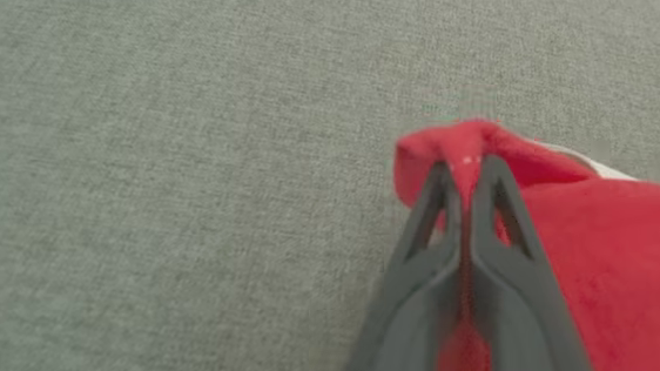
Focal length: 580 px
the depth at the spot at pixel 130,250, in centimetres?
13.9 centimetres
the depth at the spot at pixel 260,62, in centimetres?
17.3 centimetres
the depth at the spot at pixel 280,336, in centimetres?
12.9 centimetres
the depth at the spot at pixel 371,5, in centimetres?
19.3 centimetres
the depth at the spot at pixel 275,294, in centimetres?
13.4 centimetres
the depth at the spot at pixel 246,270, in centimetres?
13.7 centimetres
